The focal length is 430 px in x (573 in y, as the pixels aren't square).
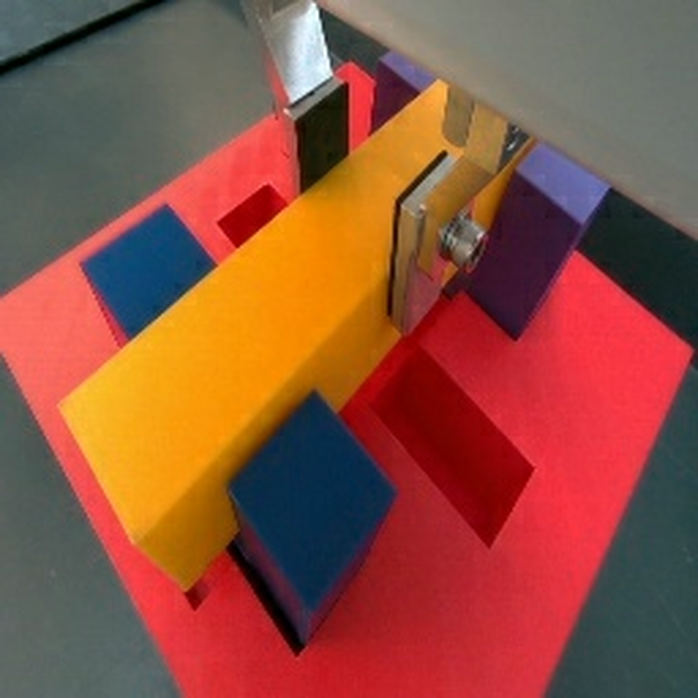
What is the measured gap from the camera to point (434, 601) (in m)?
0.146

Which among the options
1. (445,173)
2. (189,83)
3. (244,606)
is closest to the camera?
(445,173)

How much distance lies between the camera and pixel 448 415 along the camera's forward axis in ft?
0.647

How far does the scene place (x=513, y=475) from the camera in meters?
0.181

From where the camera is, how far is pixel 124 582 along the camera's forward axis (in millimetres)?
140

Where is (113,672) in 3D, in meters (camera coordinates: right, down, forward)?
(-0.095, 0.101, 0.175)

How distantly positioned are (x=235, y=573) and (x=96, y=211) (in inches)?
8.72

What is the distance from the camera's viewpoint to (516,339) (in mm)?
193

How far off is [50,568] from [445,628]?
0.563ft

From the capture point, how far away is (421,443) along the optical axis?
0.721ft

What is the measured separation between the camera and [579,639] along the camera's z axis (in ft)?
0.641

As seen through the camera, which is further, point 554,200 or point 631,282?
point 631,282

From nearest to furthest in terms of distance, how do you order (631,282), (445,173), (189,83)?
(445,173) < (631,282) < (189,83)

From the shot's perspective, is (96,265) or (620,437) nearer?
(96,265)

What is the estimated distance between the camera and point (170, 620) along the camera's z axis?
0.136 m

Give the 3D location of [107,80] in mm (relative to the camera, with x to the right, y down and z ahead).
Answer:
(-185, -159, 333)

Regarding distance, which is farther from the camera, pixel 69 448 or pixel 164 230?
pixel 69 448

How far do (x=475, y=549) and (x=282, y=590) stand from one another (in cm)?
7.7

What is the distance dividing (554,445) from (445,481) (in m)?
0.056

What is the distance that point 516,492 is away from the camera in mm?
175

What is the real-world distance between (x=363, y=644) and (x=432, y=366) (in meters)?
0.091

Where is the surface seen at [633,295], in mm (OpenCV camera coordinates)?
(190, -26, 273)

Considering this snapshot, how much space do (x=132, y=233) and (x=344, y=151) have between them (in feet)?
0.232
